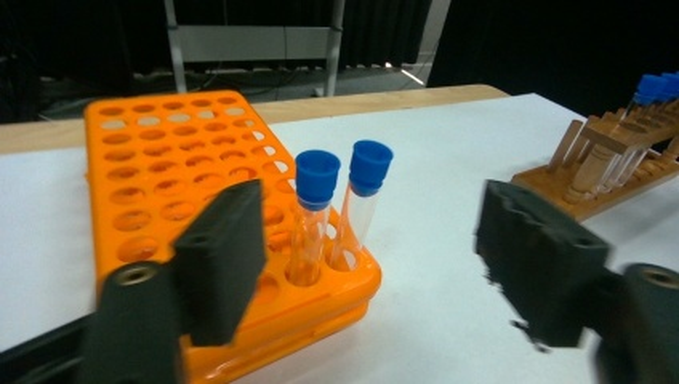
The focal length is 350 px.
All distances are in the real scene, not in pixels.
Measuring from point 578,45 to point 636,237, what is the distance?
38.08 inches

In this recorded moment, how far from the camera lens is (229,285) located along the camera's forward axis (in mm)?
74

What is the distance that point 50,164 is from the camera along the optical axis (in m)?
0.283

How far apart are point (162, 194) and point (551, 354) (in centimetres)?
25.2

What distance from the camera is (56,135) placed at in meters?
0.347

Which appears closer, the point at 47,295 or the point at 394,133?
the point at 47,295

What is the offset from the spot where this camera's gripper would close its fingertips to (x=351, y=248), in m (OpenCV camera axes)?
(-0.004, 0.020, 0.058)

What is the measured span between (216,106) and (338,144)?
0.422 ft

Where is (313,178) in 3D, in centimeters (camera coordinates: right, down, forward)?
(-0.9, -0.5, 12.4)

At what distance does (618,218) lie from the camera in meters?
0.331

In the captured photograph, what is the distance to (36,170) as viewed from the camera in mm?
275

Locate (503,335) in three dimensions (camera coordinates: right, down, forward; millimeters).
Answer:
(101, 88, 214)

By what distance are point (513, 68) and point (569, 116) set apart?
2.731 ft

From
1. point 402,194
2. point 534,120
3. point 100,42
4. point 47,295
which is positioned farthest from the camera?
point 100,42

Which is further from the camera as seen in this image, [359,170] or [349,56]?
[349,56]

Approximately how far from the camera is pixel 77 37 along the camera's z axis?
4.500 ft

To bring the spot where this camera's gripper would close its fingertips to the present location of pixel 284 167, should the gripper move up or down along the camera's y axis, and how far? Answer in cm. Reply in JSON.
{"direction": "up", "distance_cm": 2.6}

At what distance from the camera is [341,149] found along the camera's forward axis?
0.363 meters

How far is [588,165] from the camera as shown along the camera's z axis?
0.294 m

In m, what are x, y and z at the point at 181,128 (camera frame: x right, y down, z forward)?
(-0.121, -0.049, 0.266)

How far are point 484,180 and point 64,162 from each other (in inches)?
15.07

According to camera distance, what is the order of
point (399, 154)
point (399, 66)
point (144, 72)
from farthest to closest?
point (399, 66) → point (144, 72) → point (399, 154)

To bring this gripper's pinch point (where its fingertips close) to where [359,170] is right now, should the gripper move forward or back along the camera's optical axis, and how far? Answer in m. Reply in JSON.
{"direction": "forward", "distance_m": 0.025}

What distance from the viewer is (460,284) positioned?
242 millimetres

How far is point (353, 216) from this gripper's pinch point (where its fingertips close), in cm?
4.5

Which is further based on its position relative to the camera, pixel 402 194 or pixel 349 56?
pixel 349 56
